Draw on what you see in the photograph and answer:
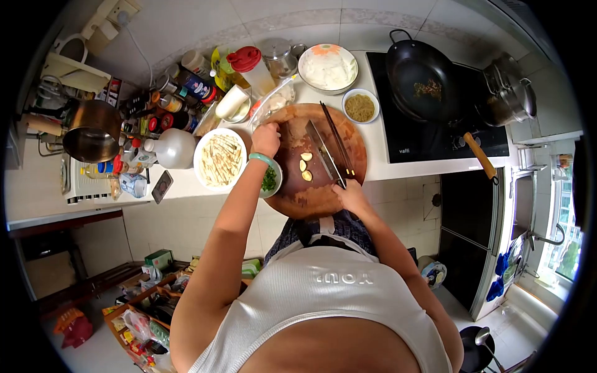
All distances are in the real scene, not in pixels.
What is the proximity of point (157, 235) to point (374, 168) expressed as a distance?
224.9cm

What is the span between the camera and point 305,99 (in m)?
0.647

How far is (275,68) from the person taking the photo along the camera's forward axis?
58.6 cm

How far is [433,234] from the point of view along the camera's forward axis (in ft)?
4.396

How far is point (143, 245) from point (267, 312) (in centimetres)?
254.5

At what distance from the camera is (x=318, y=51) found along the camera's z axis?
1.846 feet

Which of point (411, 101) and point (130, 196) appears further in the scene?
point (130, 196)

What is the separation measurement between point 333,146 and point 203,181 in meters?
0.457

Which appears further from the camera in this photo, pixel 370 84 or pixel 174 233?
pixel 174 233

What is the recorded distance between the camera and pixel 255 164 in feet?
1.478

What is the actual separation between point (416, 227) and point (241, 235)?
1.555 m

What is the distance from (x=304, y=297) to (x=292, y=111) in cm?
53.3

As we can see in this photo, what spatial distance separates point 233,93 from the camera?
56.4cm

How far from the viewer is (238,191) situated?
405mm

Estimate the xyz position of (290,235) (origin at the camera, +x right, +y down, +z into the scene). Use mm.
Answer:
(-14, 135, 494)

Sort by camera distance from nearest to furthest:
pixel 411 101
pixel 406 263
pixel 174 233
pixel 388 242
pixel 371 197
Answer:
pixel 406 263 < pixel 388 242 < pixel 411 101 < pixel 371 197 < pixel 174 233

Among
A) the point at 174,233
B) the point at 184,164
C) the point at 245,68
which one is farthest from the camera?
the point at 174,233

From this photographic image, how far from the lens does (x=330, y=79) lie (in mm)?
596

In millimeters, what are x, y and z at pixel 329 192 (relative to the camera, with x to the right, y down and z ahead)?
(104, 25, 582)

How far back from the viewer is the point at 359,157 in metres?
0.565

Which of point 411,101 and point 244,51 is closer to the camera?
point 244,51

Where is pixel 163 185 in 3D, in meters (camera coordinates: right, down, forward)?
(-0.605, 0.005, 0.727)

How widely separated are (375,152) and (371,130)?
0.252 feet
